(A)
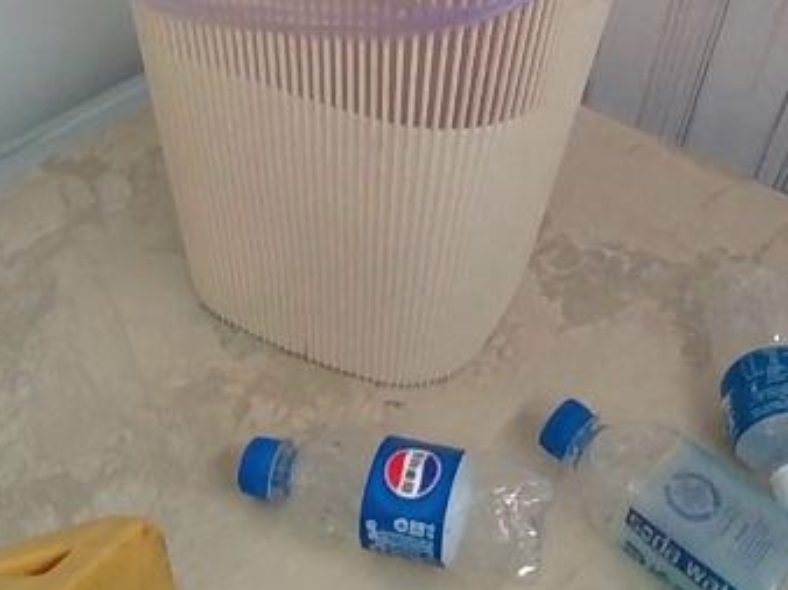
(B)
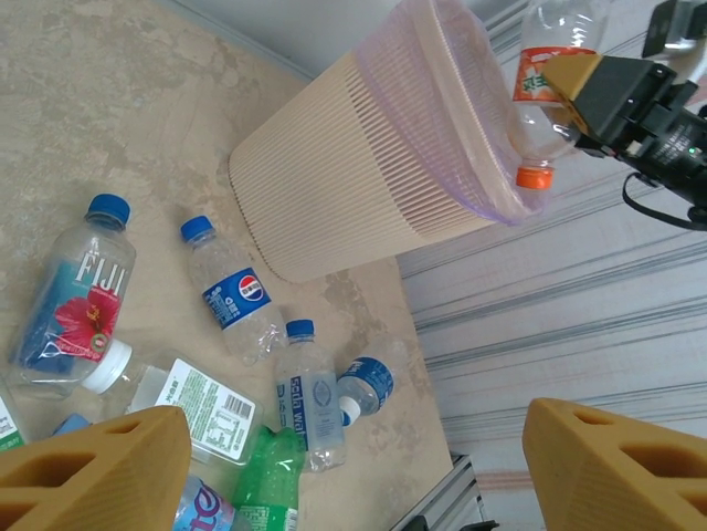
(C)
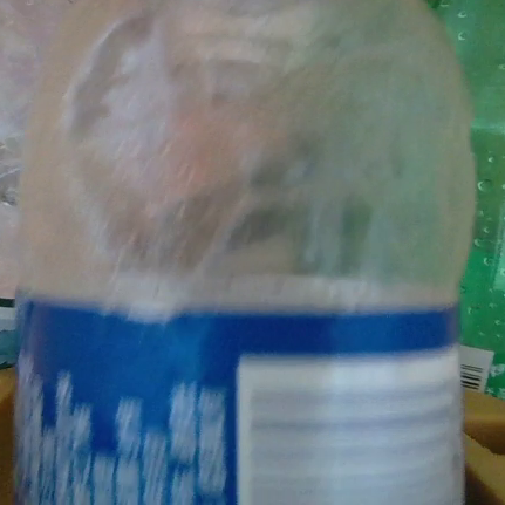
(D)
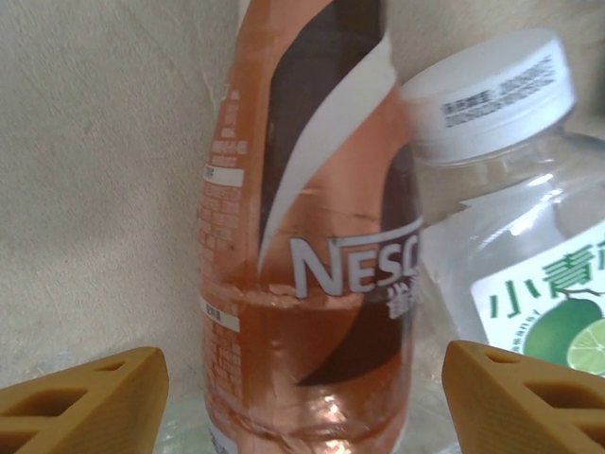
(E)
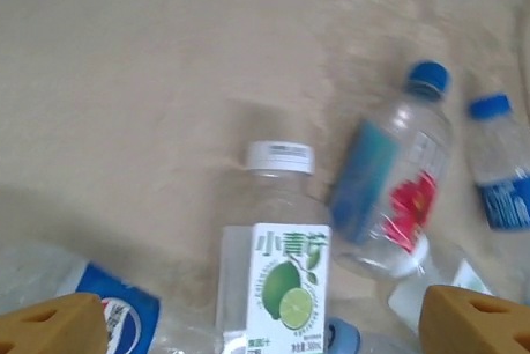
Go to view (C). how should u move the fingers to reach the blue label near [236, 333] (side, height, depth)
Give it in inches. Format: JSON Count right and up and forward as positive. {"right_in": 0.1, "up_in": 1.6, "forward_in": -1.2}
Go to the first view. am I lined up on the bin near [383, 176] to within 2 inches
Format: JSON {"estimate": false}
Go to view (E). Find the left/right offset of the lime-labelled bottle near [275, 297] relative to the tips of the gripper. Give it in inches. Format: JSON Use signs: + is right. {"right_in": 0.4}
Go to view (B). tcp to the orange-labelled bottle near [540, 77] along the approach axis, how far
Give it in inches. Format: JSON {"estimate_in": 12.2}
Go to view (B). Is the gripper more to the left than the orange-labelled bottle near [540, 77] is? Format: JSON {"estimate": true}
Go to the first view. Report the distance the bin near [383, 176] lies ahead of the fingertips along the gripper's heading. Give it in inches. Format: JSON {"estimate_in": 12.9}
